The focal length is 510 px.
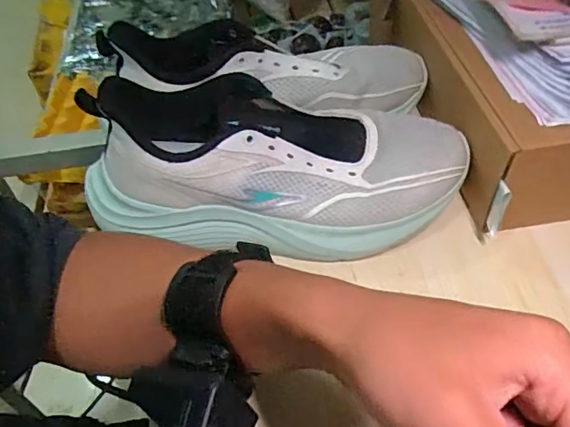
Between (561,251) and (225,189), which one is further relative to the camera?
(561,251)

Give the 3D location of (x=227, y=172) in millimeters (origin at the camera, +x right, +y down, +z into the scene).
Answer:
(-39, -27, 342)

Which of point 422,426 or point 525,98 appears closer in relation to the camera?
point 422,426

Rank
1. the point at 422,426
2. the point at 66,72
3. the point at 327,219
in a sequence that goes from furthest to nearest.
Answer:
the point at 66,72, the point at 327,219, the point at 422,426

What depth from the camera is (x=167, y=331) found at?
10.78 inches

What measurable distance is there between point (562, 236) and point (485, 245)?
2.35 inches

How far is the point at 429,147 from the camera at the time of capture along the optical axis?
14.86 inches

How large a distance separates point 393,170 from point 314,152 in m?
0.060

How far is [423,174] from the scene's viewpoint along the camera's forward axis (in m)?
0.366

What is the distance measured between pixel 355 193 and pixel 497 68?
0.510ft

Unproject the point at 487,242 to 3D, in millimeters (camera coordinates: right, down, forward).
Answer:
(157, 23, 394)

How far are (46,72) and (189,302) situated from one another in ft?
4.898

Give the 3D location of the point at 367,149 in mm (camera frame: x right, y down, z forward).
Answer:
(62, -48, 381)

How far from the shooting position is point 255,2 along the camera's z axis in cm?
125.2

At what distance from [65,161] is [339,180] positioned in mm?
382

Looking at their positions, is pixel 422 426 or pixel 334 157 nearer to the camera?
pixel 422 426

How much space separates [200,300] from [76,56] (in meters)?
0.920

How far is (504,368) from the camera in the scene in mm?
178

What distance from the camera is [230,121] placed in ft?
1.139

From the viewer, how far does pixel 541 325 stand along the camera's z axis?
0.615 ft

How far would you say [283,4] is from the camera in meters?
1.248

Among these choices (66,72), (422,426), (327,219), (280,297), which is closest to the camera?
(422,426)

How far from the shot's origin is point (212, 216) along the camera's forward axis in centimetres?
36.6
